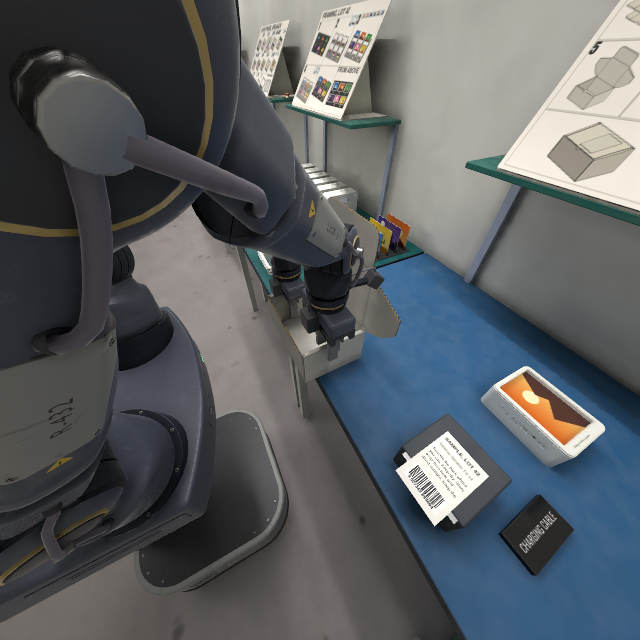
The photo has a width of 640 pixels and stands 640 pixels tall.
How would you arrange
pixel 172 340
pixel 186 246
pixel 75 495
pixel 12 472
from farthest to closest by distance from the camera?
1. pixel 186 246
2. pixel 172 340
3. pixel 75 495
4. pixel 12 472

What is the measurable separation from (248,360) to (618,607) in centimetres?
150.0

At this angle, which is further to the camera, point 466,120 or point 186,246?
point 186,246

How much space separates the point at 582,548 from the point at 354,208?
115.5 centimetres

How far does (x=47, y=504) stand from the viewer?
0.545ft

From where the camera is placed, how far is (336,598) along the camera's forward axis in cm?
87.9

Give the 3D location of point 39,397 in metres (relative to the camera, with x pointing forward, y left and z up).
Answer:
(0.095, 0.106, -0.029)

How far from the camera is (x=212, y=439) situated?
465 mm

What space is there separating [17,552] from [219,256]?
2.453 metres

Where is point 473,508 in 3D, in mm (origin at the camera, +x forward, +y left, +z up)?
(348, -212, -261)

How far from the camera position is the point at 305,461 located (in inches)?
46.35

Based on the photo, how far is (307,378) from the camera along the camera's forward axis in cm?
55.5

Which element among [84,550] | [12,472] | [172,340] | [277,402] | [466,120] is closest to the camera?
[12,472]

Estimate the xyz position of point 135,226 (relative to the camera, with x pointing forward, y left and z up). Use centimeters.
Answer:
(7.2, 5.3, 2.7)

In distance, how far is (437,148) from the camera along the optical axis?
0.775m

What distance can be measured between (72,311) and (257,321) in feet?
5.775

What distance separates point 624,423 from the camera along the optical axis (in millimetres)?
503

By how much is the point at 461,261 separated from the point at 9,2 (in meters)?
0.955

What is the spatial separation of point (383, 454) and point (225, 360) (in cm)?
131.2

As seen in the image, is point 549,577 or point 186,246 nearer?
point 549,577

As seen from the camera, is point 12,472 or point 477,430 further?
point 477,430

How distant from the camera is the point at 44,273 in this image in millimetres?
65

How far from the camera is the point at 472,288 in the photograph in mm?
797
